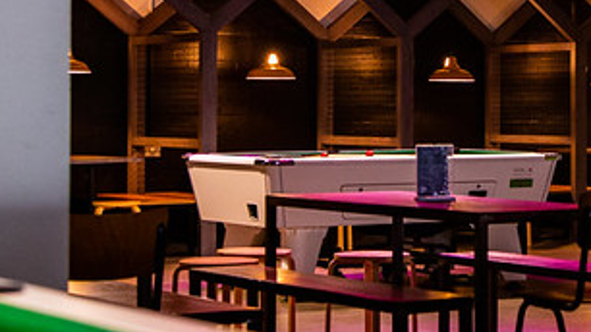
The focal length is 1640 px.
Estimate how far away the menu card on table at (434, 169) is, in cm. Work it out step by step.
Edges: (434, 144), (434, 202)
Real size ≈ 25.5 cm
Apparent size = 202 − 144 = 58 px
Depth = focal length × real size / apparent size = 1640 × 25.5 / 58 = 721.0 cm
